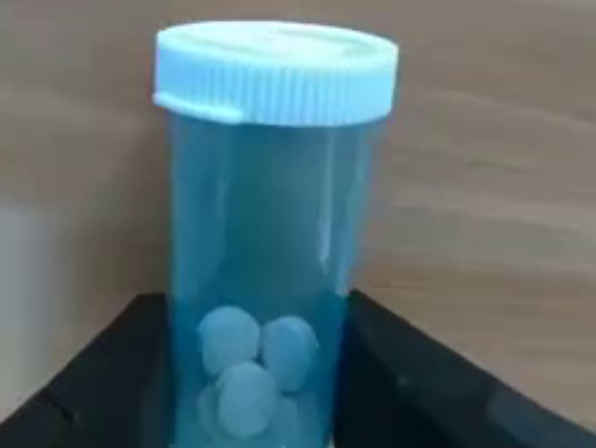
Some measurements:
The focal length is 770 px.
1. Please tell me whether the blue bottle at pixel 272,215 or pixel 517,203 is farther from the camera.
Pixel 517,203
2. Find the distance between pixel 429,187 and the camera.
0.108 m
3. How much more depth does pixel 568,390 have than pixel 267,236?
0.034 m
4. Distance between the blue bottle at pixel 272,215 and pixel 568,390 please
0.061 m
